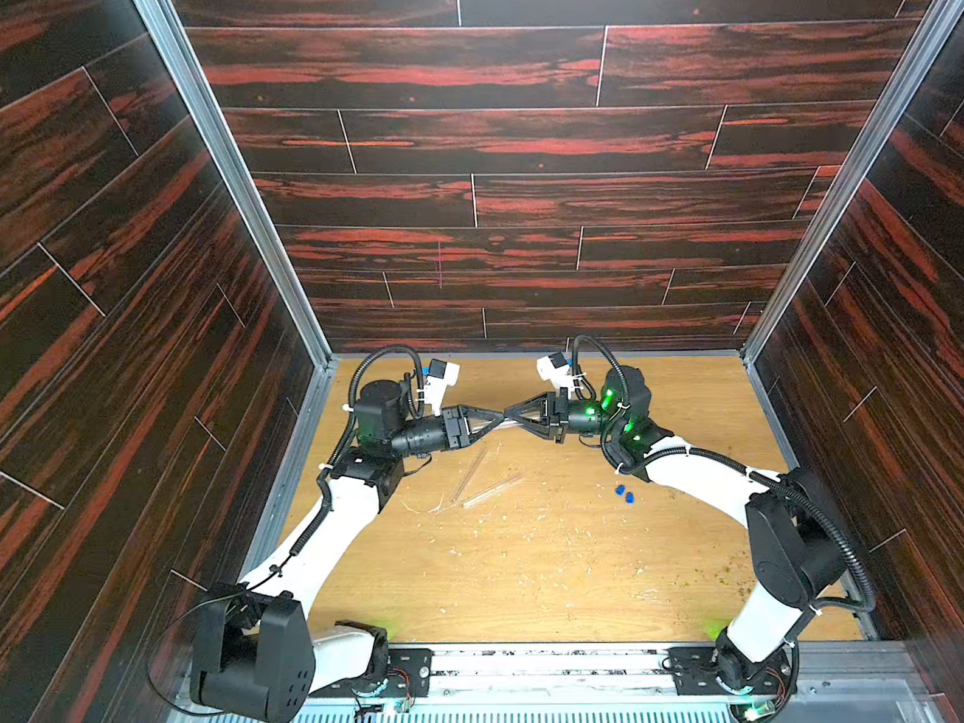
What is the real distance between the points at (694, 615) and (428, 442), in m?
0.58
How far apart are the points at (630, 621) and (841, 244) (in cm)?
85.9
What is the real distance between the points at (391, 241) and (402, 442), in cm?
53.6
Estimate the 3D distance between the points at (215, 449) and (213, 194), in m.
0.47
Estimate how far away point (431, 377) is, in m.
0.70
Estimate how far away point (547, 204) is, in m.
0.90
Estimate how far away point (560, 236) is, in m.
0.96
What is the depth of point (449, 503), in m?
0.95
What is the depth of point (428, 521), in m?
0.93
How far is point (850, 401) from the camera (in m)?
0.88
